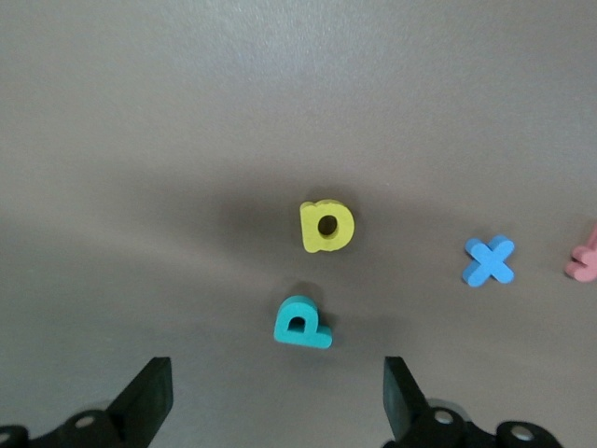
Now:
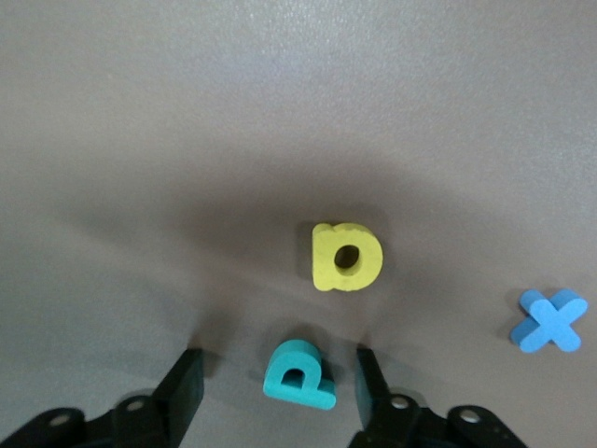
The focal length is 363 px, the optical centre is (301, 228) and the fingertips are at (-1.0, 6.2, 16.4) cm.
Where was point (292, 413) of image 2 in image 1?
[298, 354]
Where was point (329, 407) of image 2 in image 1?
[327, 346]
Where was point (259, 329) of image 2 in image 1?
[267, 289]
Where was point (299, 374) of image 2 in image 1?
[301, 321]
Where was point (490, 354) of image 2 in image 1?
[447, 292]
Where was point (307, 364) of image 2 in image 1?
[306, 312]
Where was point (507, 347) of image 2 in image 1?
[459, 284]
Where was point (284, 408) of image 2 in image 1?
[292, 350]
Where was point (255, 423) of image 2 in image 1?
[270, 366]
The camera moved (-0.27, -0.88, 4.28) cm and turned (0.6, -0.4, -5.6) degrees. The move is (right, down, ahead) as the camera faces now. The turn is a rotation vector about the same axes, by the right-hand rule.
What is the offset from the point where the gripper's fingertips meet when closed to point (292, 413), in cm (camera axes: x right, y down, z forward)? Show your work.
Match in image 1: (298, 354)
Lens distortion: small
Without the rotation = (298, 354) rotated by (-0.6, 0.4, 5.6) degrees = (288, 357)
Parallax in y = 357 − 413 = -56 px
Pixels from centre = 357 − 228 = 129 px
Depth = (focal length × move down − pixels from centre × move ahead) ÷ parallax = (363 × (-0.88) − 129 × 4.28) ÷ (-56) = (-319.44 − 552.12) ÷ (-56) = -871.56 ÷ (-56) = 15.6 cm
Right of the camera ≈ -0.4 cm
Down from the camera ≈ 8.1 cm
From the fingertips = (right, down, depth) − fingertips = (-0.4, 8.1, 15.6) − (-1.0, 6.2, 16.4) = (0.6, 1.9, -0.8) cm
Between the fingers? maybe
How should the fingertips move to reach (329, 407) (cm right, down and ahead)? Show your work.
Match in image 1: (327, 346)
Lens distortion: small
Without the rotation = (327, 346) rotated by (-0.6, 0.4, 5.6) degrees = (318, 352)
Parallax in y = 352 − 407 = -55 px
Pixels from centre = 352 − 228 = 124 px
Depth = (focal length × move down − pixels from centre × move ahead) ÷ parallax = (363 × (-0.88) − 124 × 4.28) ÷ (-55) = (-319.44 − 530.72) ÷ (-55) = -850.16 ÷ (-55) = 15.5 cm
Right of the camera = (x − centre x) × depth ÷ focal length = (329 − 301) × 15.5 ÷ 363 = 1.2 cm
Down from the camera = (y − centre y) × depth ÷ focal length = (407 − 228) × 15.5 ÷ 363 = 7.6 cm
From the fingertips = (right, down, depth) − fingertips = (1.2, 7.6, 15.5) − (-1.0, 6.2, 16.4) = (2.2, 1.4, -0.9) cm
Between the fingers? maybe
